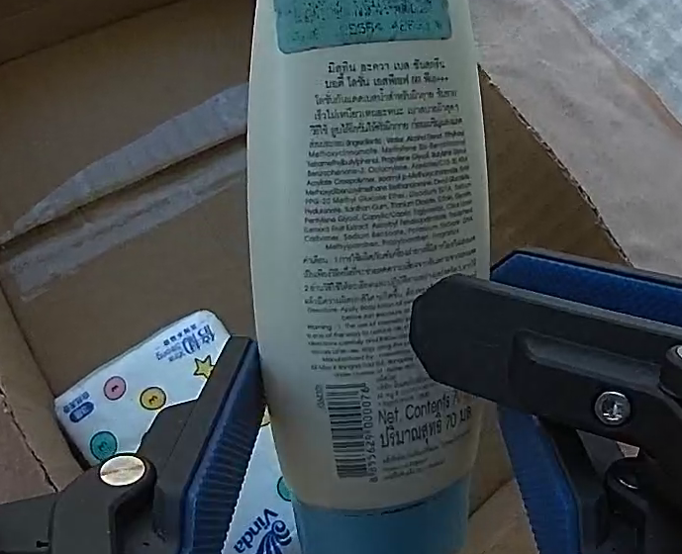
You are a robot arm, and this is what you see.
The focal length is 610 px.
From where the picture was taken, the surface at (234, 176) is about 224 millimeters away.
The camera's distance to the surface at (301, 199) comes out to 99 millimeters.
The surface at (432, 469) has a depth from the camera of 112 millimeters.
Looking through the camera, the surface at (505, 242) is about 218 millimeters away.
